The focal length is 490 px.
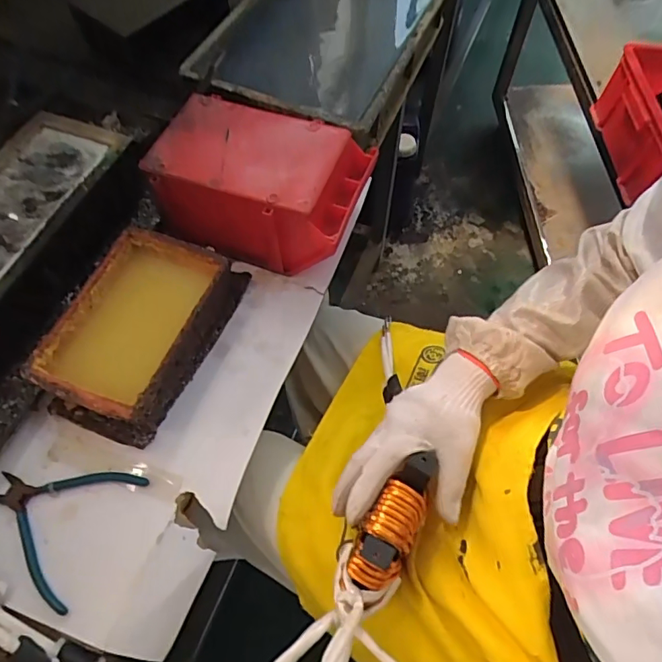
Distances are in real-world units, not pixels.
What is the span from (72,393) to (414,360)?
1.265 feet

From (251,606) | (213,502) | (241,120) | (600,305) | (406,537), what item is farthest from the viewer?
(251,606)

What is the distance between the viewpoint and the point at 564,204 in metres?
1.517

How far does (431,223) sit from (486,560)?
4.730 feet

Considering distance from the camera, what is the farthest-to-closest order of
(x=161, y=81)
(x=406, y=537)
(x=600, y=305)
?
(x=161, y=81) > (x=600, y=305) > (x=406, y=537)

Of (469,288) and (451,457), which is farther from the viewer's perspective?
(469,288)

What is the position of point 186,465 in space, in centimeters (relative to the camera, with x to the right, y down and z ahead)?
(-14.5, 13.6, 49.2)

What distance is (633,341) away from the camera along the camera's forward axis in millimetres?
264

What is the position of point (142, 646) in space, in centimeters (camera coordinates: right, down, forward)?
(-17.0, 28.5, 44.2)

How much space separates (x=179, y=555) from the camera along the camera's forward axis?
469 millimetres

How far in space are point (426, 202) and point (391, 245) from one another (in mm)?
273

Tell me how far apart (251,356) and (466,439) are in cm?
25.1

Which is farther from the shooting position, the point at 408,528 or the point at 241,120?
the point at 241,120

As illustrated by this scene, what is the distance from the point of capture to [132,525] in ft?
1.551

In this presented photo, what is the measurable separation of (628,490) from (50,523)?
1.611 feet

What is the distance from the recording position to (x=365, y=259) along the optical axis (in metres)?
1.435

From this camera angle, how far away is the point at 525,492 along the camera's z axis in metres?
0.380

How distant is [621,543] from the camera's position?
0.226m

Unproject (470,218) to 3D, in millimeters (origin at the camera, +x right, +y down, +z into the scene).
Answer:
(486, -390, 1705)

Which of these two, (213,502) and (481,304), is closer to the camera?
(213,502)

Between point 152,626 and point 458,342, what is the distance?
1.261 ft

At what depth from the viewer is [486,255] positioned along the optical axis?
1607 millimetres

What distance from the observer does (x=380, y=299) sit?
60.87 inches
